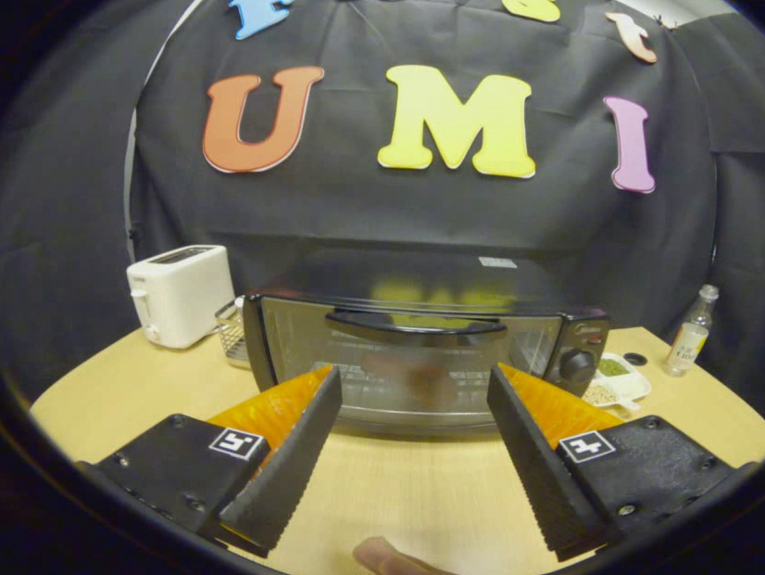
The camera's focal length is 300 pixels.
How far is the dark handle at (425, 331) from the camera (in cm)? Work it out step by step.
Real size ≈ 14.0 cm
Edge pixels: (328, 325), (503, 337)
Apparent size = sqrt((503 - 328)^2 + (337 - 325)^2) = 175 px
Distance from the camera = focal length * real size / apparent size = 300 * 14.0 / 175 = 24.0 cm
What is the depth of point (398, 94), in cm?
58.5
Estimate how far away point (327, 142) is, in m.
0.590
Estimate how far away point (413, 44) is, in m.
0.563
